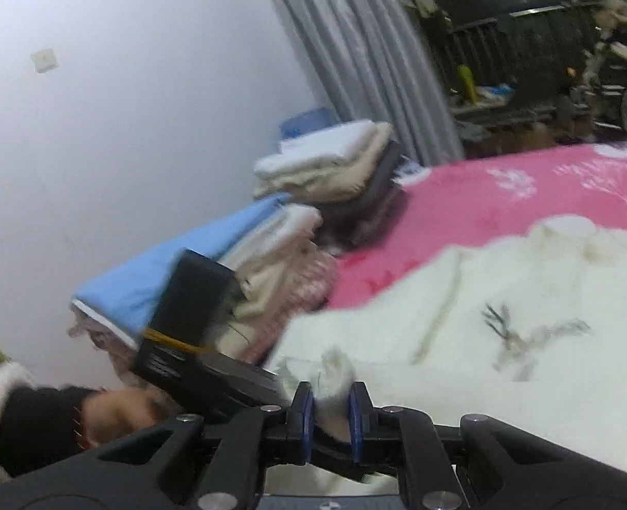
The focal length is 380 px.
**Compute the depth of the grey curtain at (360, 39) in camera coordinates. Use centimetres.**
154.6

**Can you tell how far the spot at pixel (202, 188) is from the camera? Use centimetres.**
150.3

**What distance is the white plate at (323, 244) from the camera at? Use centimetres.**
No white plate in this image

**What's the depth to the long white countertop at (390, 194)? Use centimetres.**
Not visible

